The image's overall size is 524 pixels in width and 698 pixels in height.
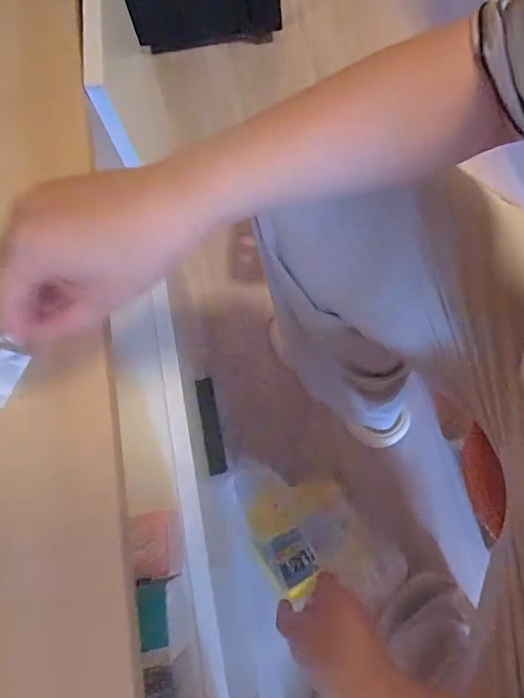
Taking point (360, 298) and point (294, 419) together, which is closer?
point (360, 298)

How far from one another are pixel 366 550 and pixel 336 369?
9.94 inches

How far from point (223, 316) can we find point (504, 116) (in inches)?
22.38

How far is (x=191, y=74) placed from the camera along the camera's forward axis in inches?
39.80

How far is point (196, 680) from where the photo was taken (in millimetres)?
453

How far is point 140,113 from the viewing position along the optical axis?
3.230ft

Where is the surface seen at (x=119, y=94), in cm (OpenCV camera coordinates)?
(-26.8, -49.5, 94.9)

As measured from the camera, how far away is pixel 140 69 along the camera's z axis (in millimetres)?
961

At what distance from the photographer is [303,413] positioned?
81.9cm

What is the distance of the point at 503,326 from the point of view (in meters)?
0.422

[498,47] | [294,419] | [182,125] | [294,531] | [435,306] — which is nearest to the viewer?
[498,47]

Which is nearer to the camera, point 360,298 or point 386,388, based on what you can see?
point 360,298

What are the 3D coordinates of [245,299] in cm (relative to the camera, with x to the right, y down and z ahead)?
(-2.1, -8.5, 82.6)

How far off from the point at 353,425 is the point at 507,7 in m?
0.594

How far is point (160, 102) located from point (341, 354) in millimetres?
734

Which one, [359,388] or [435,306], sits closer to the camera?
[435,306]

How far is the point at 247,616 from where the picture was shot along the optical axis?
0.840m

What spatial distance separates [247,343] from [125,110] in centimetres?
53.4

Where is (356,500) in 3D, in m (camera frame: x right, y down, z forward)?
(0.143, 0.216, 0.739)

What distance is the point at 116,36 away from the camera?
88.0cm

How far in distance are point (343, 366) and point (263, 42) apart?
0.789 m

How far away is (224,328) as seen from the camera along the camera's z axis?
0.805m

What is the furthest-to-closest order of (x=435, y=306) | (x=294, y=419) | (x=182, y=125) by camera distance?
(x=182, y=125), (x=294, y=419), (x=435, y=306)
